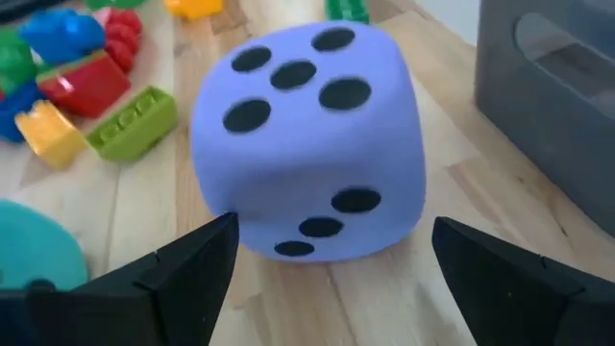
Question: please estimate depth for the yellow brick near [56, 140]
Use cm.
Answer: 23.6 centimetres

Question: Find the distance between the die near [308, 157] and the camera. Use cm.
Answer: 9.3 centimetres

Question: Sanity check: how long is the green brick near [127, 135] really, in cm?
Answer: 6.2 centimetres

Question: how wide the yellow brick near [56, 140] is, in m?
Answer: 0.032 metres

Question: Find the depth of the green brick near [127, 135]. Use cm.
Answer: 21.4 centimetres

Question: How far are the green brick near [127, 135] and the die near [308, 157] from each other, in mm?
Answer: 175 millimetres

